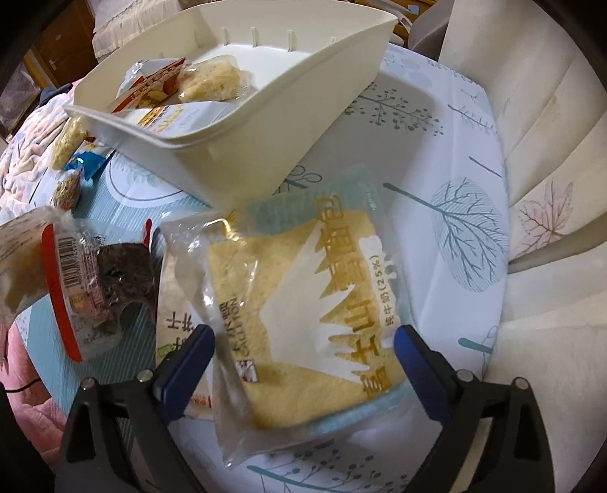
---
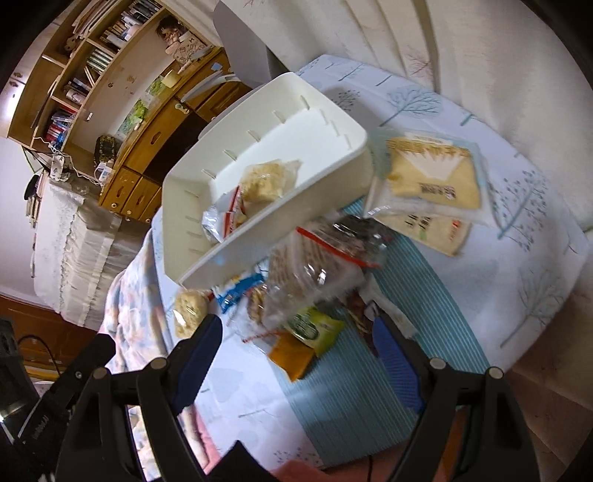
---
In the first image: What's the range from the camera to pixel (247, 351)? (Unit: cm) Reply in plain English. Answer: Roughly 10.8 centimetres.
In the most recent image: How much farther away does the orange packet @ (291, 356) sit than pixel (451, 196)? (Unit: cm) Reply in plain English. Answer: 6.2 centimetres, approximately.
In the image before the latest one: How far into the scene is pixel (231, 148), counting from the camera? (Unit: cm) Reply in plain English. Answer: Somewhere near 9.2 centimetres.
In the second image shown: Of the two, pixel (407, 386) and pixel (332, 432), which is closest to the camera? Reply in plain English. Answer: It looks like pixel (407, 386) is nearer.
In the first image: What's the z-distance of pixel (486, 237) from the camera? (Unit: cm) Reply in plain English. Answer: It's about 15.7 centimetres away.
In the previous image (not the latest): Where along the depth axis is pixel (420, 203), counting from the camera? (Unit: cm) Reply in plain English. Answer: 16.5 centimetres.
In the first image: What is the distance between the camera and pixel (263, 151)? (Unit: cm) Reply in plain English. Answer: Somewhere near 11.3 centimetres.
